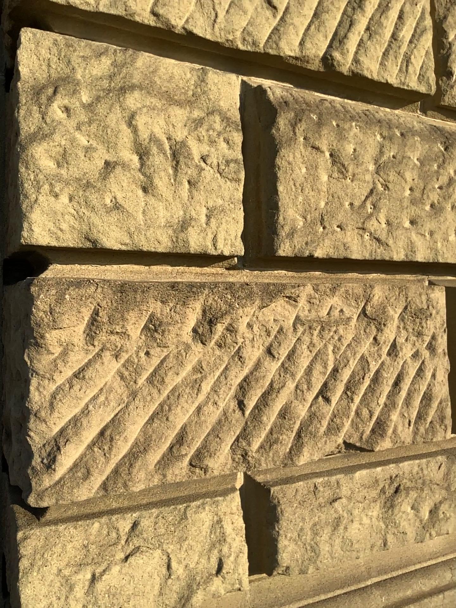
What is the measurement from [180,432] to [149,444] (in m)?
0.08

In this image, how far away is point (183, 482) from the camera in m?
1.12

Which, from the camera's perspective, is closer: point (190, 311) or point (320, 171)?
point (190, 311)

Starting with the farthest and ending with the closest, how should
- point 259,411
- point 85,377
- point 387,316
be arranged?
1. point 387,316
2. point 259,411
3. point 85,377

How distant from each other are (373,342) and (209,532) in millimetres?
630

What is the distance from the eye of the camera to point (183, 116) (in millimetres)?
1137

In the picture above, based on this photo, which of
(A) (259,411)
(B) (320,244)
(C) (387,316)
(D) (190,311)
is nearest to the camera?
(D) (190,311)

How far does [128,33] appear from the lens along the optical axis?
1.15 meters

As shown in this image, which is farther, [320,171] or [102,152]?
[320,171]

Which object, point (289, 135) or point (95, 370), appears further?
point (289, 135)

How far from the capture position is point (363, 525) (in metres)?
1.32

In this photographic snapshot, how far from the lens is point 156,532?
1.07 meters

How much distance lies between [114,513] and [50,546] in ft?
0.46

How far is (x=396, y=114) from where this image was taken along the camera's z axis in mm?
1439

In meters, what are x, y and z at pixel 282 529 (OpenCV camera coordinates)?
(0.14, 0.57, 1.23)

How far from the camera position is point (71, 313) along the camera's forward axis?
99cm

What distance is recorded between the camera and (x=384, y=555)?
141cm

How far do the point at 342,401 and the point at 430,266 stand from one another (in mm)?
477

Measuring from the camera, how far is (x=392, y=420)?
136 cm

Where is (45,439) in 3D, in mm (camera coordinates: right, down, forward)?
(-354, 276, 979)

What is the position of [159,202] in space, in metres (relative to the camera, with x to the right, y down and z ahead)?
(-0.15, -0.21, 1.10)

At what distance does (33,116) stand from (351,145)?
2.56 ft

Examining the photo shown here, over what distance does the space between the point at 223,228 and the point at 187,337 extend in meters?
0.27
